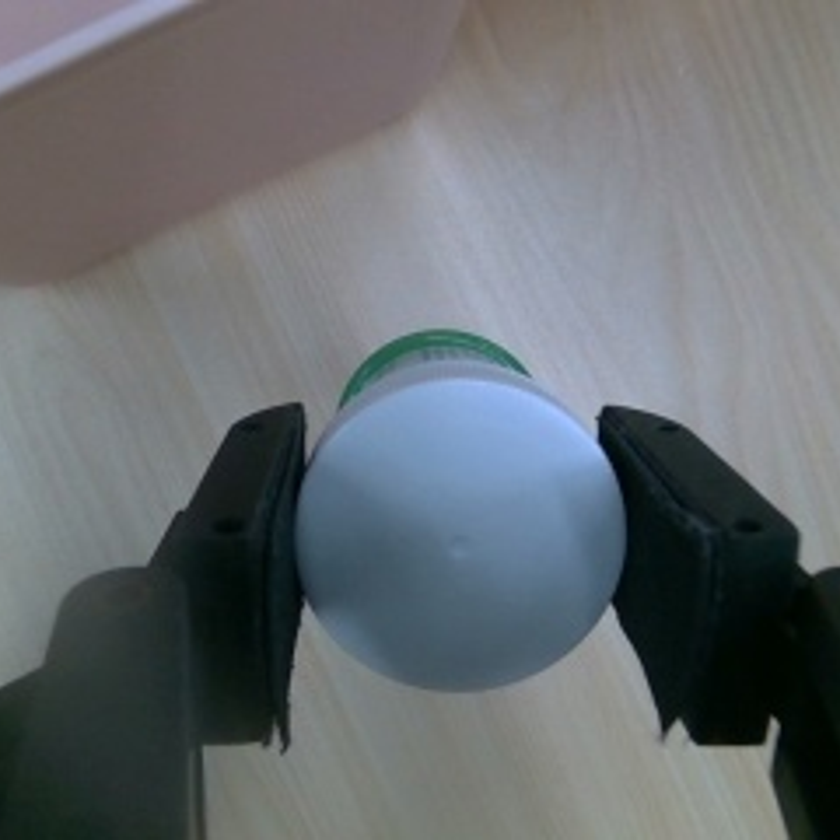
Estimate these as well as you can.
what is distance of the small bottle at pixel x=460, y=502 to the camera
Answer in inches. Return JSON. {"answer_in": 3.3}
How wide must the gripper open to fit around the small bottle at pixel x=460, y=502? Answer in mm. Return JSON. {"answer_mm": 38}
